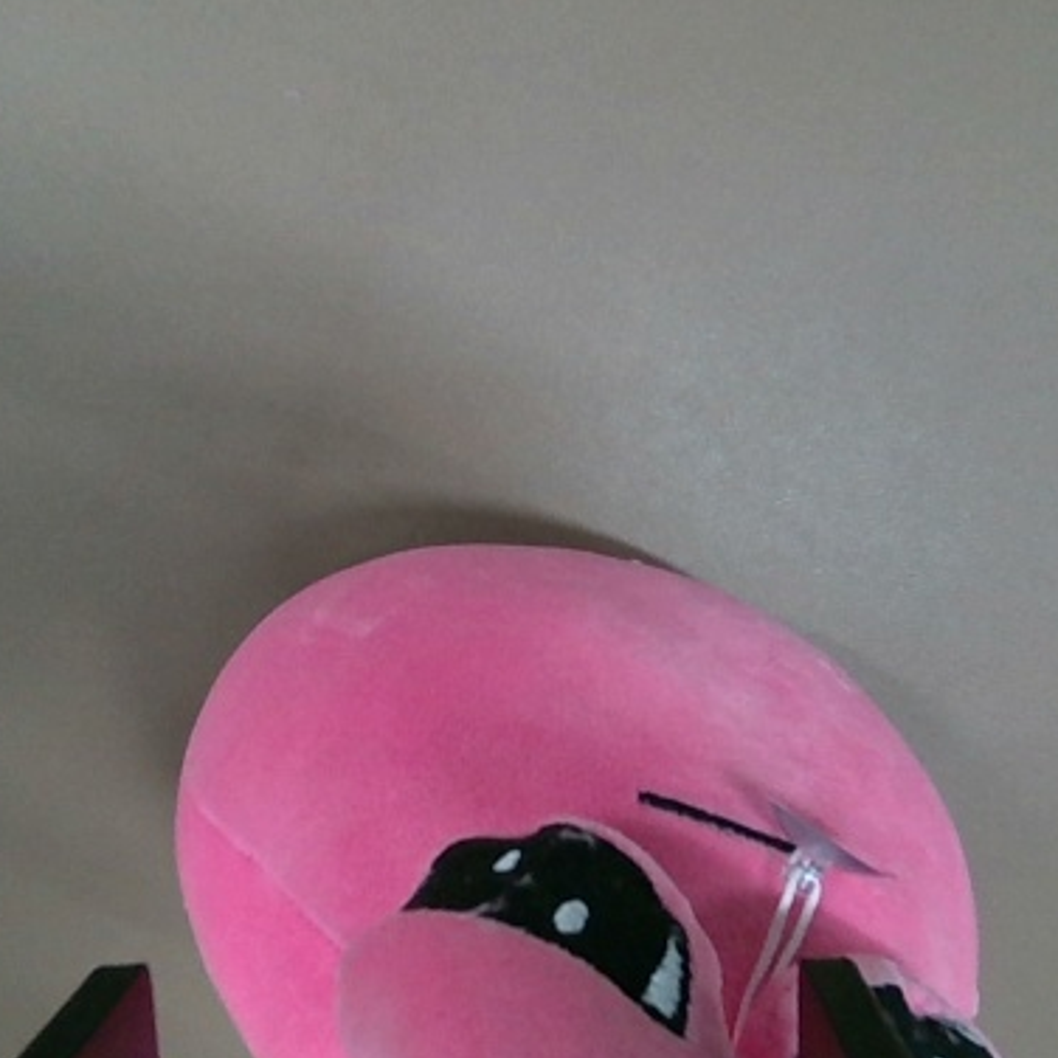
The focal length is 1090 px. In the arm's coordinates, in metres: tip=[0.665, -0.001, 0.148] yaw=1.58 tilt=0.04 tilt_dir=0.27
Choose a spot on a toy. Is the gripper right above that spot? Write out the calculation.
Toy: pixel (533, 806)
Going straight down, the gripper lands at: (478, 980)
Error right in the image ≈ 0.009 m
Error up in the image ≈ 0.019 m
Image right, in the arm's axes = (cos(yaw), sin(yaw)) = (cos(1.58), sin(1.58)) = (-0.009, 1.000)
Image up, in the arm's axes = (-sin(yaw), cos(yaw)) = (-1.000, -0.009)
Move = error right × image right + error up × image up = 0.009 × (-0.009, 1.000) + 0.019 × (-1.000, -0.009) = (-0.019, 0.009) m
New position = tip + move = (0.665, -0.001) + (-0.019, 0.009) = (0.646, 0.008) m
Distance to move = √((-0.019)² + 0.009²) = 0.021 m
Lined up (within 0.02 m)? 0.021 ≥ 0.02, so no
